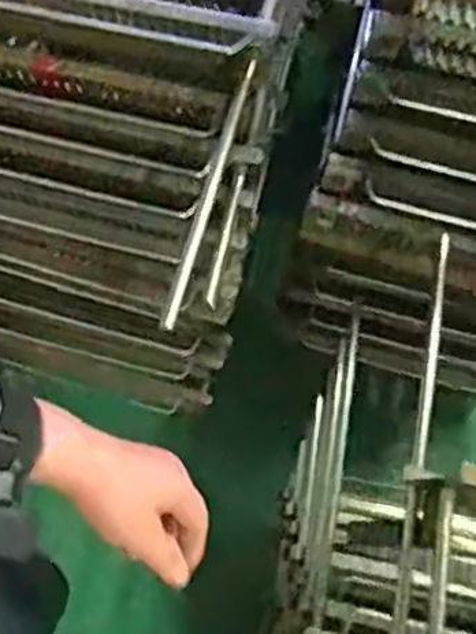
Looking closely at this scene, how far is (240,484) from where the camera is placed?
140.4 centimetres

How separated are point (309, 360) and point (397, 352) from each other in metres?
0.154

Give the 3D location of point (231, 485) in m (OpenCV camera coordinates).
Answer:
(-0.016, 0.281, 1.411)

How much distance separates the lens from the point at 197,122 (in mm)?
724

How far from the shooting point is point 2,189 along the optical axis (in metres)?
0.869

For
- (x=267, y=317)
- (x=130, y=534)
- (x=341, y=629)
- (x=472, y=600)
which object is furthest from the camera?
(x=267, y=317)

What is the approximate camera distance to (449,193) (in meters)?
0.851

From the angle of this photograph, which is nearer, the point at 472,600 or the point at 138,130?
the point at 138,130

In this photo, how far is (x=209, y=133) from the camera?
0.717 m

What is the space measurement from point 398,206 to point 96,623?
34.04 inches

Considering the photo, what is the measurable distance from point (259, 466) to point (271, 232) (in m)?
0.441

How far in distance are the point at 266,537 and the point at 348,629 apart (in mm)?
478

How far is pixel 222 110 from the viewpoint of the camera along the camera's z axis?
0.699 meters

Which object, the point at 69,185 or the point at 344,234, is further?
the point at 344,234

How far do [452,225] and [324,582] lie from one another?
425 mm

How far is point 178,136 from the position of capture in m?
0.736

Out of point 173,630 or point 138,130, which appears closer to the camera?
point 138,130

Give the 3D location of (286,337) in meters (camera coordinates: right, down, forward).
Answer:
(0.082, 0.030, 1.426)

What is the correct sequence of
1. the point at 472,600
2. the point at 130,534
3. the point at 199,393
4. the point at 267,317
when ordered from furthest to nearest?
the point at 267,317 → the point at 199,393 → the point at 472,600 → the point at 130,534

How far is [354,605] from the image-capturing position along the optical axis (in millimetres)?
926

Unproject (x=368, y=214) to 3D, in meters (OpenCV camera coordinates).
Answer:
(0.143, -0.117, 0.885)

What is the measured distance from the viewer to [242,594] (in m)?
1.360

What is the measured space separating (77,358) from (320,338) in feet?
1.415
